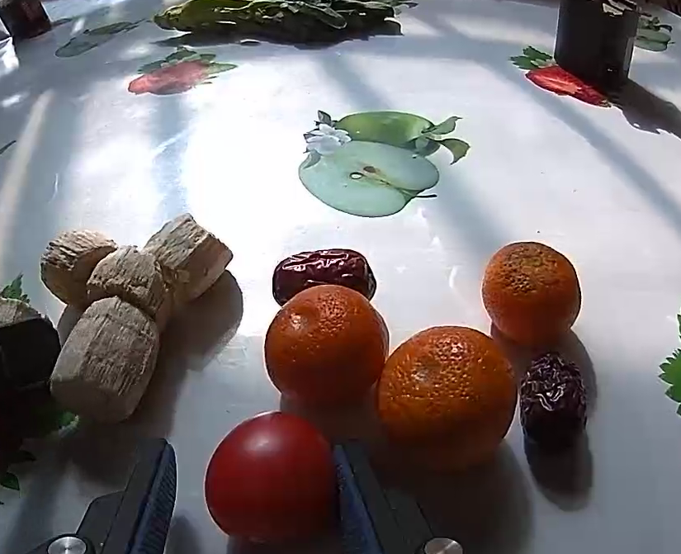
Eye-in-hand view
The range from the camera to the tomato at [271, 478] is 10.2 centimetres.
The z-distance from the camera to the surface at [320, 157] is 23.0 centimetres.
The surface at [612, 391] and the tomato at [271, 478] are 10.9 centimetres apart.
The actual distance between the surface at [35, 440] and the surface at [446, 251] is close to 15.6 centimetres.
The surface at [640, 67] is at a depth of 33.4 centimetres.
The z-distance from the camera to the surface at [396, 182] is 21.5 centimetres.
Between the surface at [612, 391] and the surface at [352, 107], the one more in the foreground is the surface at [612, 391].
